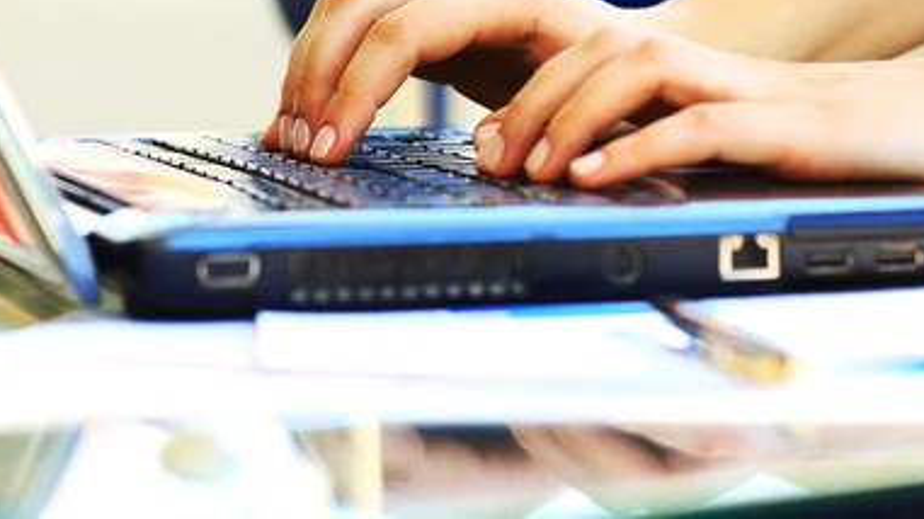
Between the laptop keyboard and the paper located at (520,401), the one closer to the camera is the paper.
Seen from the camera, of the spot at (757,360) and the spot at (886,25) the further one is the spot at (886,25).
The laptop keyboard located at (369,173) and the pen located at (731,348) are 0.204 m apart.
